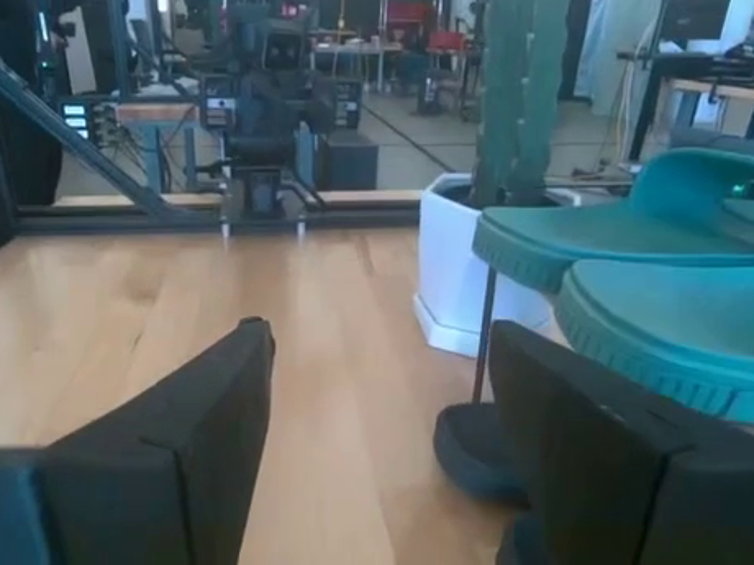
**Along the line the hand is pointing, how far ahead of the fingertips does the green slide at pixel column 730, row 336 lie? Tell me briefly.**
Roughly 7.2 centimeters ahead of the tips.

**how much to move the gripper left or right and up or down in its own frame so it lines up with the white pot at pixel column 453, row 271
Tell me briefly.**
Move 9.3 centimeters right and 10.8 centimeters down.

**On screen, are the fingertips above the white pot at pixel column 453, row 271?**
No.

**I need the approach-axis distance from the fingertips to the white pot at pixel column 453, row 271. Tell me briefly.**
Estimated 33.8 centimeters.

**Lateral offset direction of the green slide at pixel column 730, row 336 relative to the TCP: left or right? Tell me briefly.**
Right, as far as I can tell.

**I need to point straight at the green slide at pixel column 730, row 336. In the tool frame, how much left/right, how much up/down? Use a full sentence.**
It's 13.1 centimeters right and 3.3 centimeters down in the gripper's frame.

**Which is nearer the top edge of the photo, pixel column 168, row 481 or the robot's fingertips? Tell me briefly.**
The robot's fingertips are nearer the top of the photo than pixel column 168, row 481.

